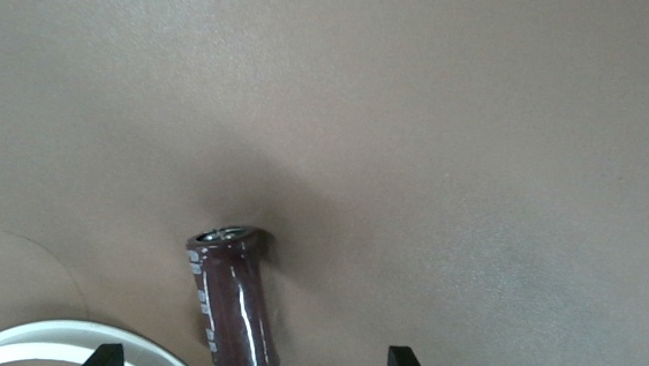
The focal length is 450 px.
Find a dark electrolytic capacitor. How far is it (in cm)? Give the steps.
Location: (225, 254)
Edges: (205, 313), (264, 301)
Size in pixels = √((264 − 205)² + (313 − 301)²) = 60 px
True size ≈ 2.5 cm
Distance = focal length × true size / size in pixels = 450 × 2.5 / 60 = 18.8 cm
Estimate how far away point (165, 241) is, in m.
0.20
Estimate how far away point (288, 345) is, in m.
0.21
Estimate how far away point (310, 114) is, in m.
0.19
